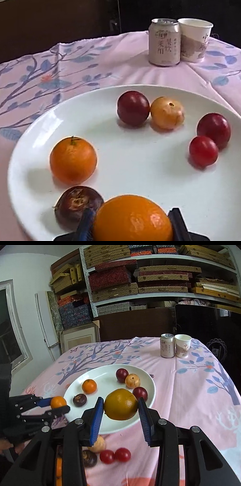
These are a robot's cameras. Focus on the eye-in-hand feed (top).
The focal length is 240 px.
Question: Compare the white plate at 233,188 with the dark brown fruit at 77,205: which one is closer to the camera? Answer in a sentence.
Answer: It's the dark brown fruit.

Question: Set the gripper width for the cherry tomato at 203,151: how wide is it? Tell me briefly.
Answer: Best guess: 3.1 cm.

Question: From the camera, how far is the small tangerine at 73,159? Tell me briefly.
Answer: Depth: 21.4 cm.

